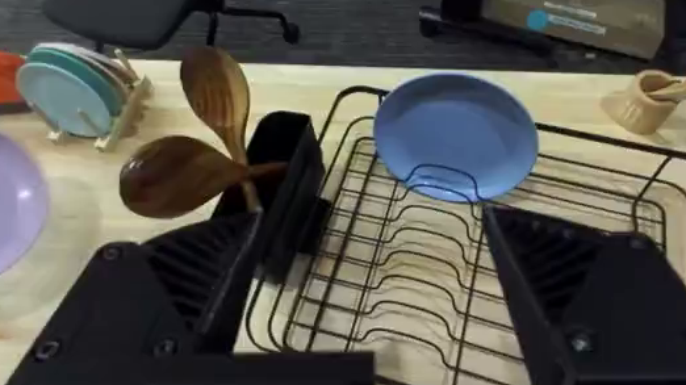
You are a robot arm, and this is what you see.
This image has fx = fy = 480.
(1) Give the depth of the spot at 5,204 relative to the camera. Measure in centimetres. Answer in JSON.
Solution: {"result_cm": 51.1}
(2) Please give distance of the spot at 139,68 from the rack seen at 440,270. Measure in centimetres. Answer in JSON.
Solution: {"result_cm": 53.0}
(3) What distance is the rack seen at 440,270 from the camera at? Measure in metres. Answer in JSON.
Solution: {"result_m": 0.536}
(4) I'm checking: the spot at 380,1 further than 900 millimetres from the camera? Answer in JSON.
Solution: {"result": true}
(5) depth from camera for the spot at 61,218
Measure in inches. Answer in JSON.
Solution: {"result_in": 24.1}
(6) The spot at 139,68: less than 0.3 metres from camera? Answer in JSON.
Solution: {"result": false}
